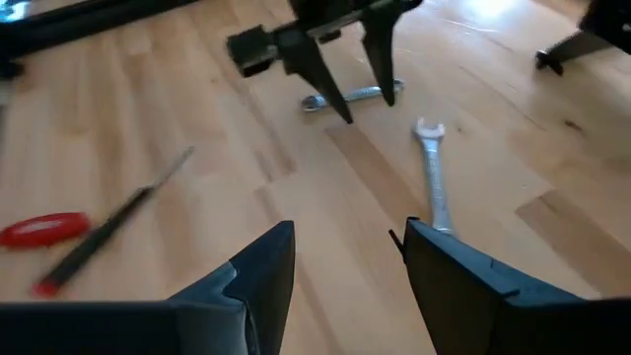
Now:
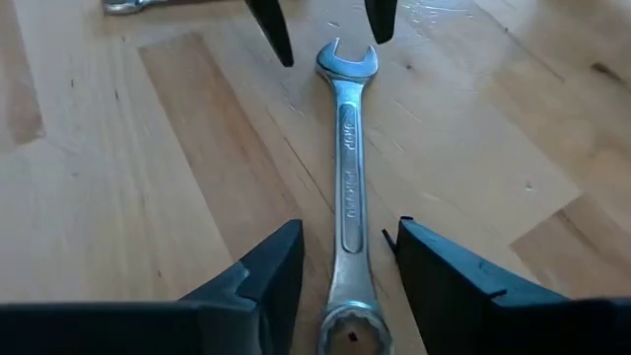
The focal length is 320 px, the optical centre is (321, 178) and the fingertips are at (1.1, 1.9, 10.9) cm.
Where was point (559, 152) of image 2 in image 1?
[541, 168]
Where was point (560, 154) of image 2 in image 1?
[542, 169]
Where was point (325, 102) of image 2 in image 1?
[418, 150]
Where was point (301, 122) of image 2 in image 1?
[408, 160]
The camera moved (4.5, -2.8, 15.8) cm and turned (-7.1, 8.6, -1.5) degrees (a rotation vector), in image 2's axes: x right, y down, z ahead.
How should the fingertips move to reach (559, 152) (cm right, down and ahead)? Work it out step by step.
Same point in image 1: (541, 168)
Lens distortion: small
With the camera's turn undone = (541, 168) rotated by (7.1, -8.6, 1.5) degrees = (479, 135)
Parallax in x = 479 - 559 = -80 px
Pixels from centre = 479 - 321 = 158 px
Depth = (focal length × move right - pixels from centre × move ahead) / parallax = (320 × 4.5 - 158 × 15.8) / (-80) = (1440 - 2496.4) / (-80) = -1056.4 / (-80) = 13.2 cm
Right of the camera = (x - centre x) × depth / focal length = (559 - 321) × 13.2 / 320 = 9.8 cm
Down from the camera = (y - centre y) × depth / focal length = (152 - 178) × 13.2 / 320 = -1.1 cm
From the fingertips = (right, down, depth) - fingertips = (9.8, -1.1, 13.2) - (1.1, 1.9, 10.9) = (8.7, -3.0, 2.3) cm
Is that point where the fingertips would close? no
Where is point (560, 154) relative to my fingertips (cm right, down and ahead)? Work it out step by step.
Same point in image 1: (542, 169)
Lens distortion: small
With the camera's turn undone = (542, 169) rotated by (7.1, -8.6, 1.5) degrees = (480, 136)
Parallax in x = 480 - 560 = -80 px
Pixels from centre = 480 - 321 = 159 px
Depth = (focal length × move right - pixels from centre × move ahead) / parallax = (320 × 4.5 - 159 × 15.8) / (-80) = (1440 - 2512.2) / (-80) = -1072.2 / (-80) = 13.4 cm
Right of the camera = (x - centre x) × depth / focal length = (560 - 321) × 13.4 / 320 = 10.0 cm
Down from the camera = (y - centre y) × depth / focal length = (154 - 178) × 13.4 / 320 = -1.0 cm
From the fingertips = (right, down, depth) - fingertips = (10.0, -1.0, 13.4) - (1.1, 1.9, 10.9) = (8.9, -2.9, 2.5) cm
Is that point where the fingertips would close? no
